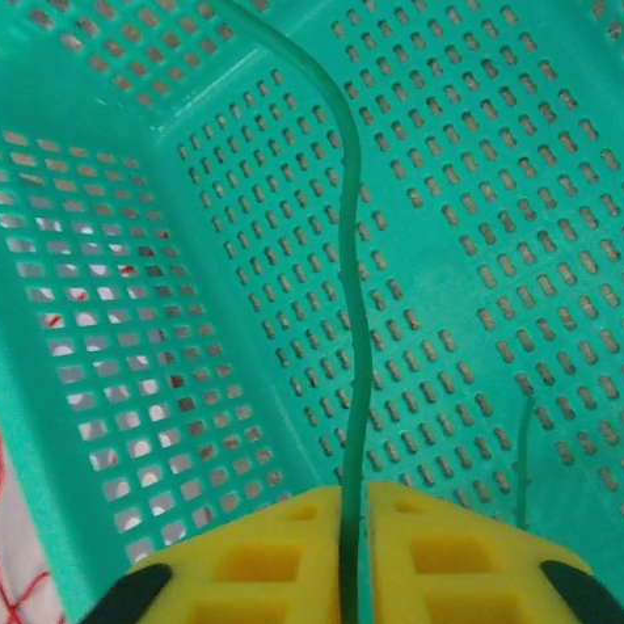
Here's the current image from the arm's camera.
- What is the lateral distance, with direction, from the gripper tips to the teal basket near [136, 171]?
- left by 10.6 cm
- Looking at the wrist feed, should the fingers be moved up or down to point at the teal basket?
- up
